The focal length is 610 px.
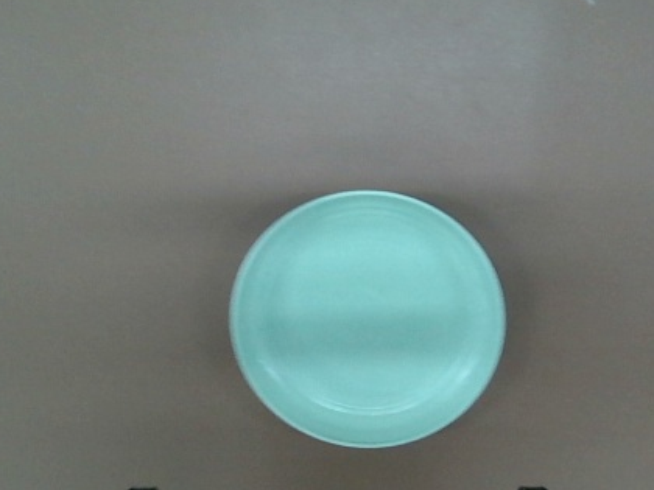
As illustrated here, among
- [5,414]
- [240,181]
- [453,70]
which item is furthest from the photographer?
[5,414]

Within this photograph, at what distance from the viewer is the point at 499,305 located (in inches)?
16.71

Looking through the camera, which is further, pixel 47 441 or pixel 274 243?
pixel 47 441

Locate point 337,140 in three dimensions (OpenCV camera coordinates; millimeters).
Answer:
(8, -74, 438)

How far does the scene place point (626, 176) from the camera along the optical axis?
42.2 centimetres

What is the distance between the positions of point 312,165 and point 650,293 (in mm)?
272

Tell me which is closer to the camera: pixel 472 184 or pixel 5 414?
pixel 472 184

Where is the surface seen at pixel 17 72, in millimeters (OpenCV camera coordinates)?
(-217, -121, 449)

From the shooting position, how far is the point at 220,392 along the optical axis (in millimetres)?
486

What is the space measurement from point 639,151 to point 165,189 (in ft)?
1.130

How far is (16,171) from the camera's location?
1.521 ft

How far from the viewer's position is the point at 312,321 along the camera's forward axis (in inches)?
18.14

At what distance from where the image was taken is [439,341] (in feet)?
1.489

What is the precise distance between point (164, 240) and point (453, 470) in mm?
295

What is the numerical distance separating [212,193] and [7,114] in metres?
0.156

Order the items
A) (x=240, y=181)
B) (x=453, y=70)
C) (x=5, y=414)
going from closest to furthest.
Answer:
1. (x=453, y=70)
2. (x=240, y=181)
3. (x=5, y=414)

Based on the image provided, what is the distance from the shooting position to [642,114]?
413mm

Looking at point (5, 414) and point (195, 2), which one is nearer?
point (195, 2)

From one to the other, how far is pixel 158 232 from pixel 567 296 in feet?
1.025

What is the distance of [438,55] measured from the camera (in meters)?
0.419

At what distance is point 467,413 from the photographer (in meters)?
0.470

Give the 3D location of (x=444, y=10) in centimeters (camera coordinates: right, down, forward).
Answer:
(8.1, -16.0, 41.2)

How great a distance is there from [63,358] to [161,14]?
0.273 metres
